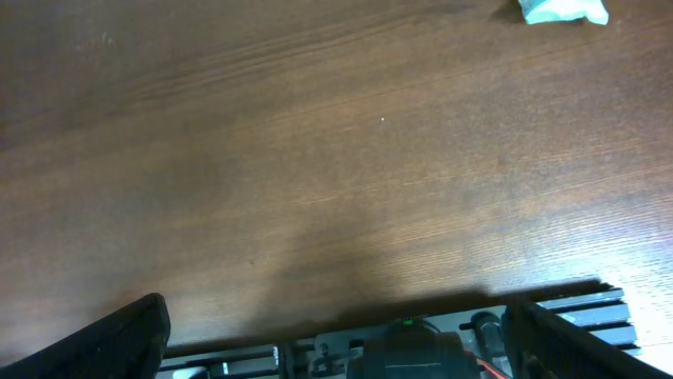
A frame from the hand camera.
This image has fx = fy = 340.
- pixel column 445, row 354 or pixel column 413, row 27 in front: pixel column 445, row 354
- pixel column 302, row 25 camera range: 42.2 cm
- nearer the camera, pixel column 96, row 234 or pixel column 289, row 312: pixel column 289, row 312
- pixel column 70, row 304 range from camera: 44.7 cm
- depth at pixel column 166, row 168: 43.9 cm
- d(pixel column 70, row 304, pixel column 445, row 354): 47.9 cm
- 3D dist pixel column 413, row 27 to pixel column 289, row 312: 35.7 cm
